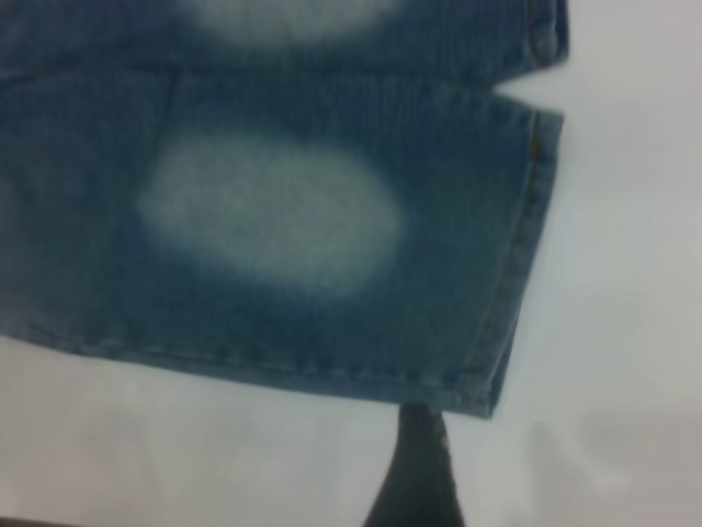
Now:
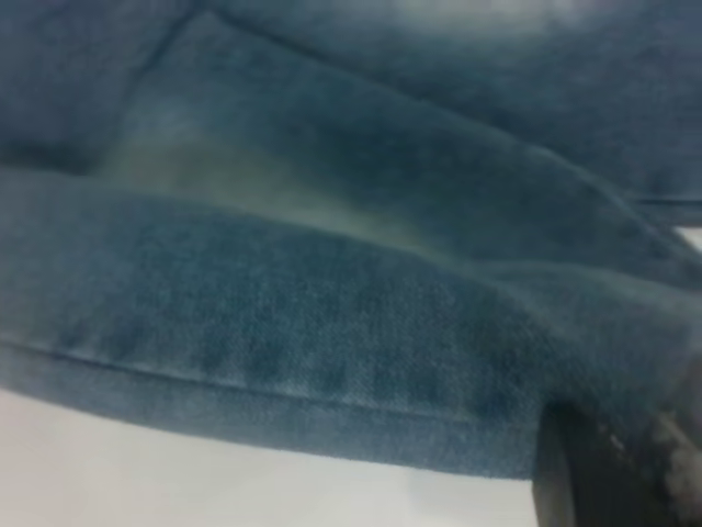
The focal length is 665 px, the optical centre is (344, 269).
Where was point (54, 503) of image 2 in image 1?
[164, 386]
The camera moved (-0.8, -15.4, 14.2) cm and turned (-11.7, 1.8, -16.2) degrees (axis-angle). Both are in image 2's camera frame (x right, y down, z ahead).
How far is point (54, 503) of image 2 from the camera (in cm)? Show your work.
Match in image 1: (164, 386)
Lens distortion: small
Without the rotation = (164, 386) rotated by (11.7, -1.8, 16.2) degrees = (136, 193)
Disparity in y = 193 − 503 = -310 px
Pixels from centre = 193 − 269 = -76 px
Depth = (focal length × move down − pixels from centre × move ahead) / disparity = (665 × (-15.4) − (-76) × 14.2) / (-310) = (-10241 − (-1079.2)) / (-310) = -9161.8 / (-310) = 29.6 cm
